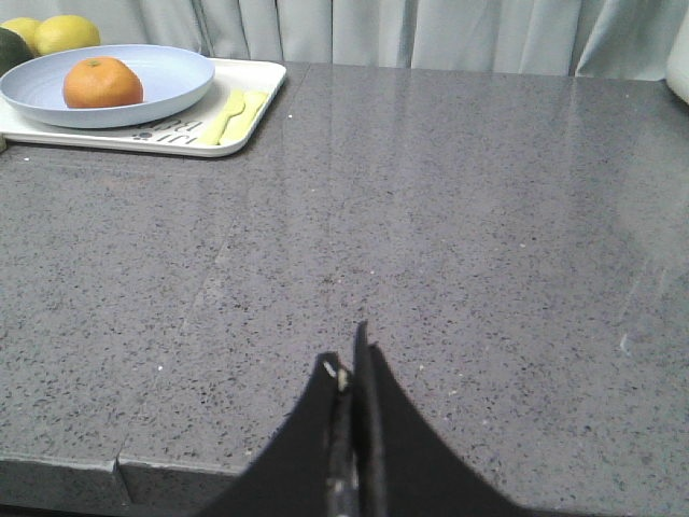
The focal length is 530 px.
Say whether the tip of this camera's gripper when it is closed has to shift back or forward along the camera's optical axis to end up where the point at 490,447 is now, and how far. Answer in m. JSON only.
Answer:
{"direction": "forward", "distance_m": 0.148}

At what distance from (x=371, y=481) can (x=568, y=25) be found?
772 millimetres

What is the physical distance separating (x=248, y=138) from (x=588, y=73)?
0.506 metres

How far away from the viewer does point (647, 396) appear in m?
0.293

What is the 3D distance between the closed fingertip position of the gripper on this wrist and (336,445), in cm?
3.7

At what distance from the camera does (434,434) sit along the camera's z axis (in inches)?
3.17

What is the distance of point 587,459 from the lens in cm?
26.1

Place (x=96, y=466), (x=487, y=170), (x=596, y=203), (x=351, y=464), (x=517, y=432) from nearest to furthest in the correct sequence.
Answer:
(x=351, y=464) < (x=96, y=466) < (x=517, y=432) < (x=596, y=203) < (x=487, y=170)

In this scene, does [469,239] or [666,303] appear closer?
[666,303]

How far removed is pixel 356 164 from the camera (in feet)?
1.672

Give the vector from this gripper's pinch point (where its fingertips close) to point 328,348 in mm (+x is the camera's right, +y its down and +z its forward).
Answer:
(-10, 29, 198)

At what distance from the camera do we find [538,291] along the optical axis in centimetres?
36.3

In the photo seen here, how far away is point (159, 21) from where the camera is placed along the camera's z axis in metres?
0.773

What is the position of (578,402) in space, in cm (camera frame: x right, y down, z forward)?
(12.8, 8.4, 28.9)

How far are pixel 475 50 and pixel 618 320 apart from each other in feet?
1.677

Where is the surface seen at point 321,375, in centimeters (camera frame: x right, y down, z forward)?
(-0.4, 2.4, 10.0)

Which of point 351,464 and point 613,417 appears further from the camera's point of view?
point 613,417

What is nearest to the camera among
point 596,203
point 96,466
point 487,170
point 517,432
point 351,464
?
point 351,464

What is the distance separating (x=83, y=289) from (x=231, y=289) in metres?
0.097

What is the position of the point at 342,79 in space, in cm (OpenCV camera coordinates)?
(0.2, -22.3, 71.2)

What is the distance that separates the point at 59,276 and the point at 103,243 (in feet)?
0.133

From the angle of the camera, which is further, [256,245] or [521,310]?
[256,245]

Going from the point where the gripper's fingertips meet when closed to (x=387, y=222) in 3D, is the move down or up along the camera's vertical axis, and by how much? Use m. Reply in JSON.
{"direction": "up", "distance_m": 0.051}

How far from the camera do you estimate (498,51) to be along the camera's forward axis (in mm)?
740

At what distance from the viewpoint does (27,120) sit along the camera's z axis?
56.0 cm

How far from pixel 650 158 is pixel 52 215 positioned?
0.553 meters

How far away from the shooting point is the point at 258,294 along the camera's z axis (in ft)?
1.155
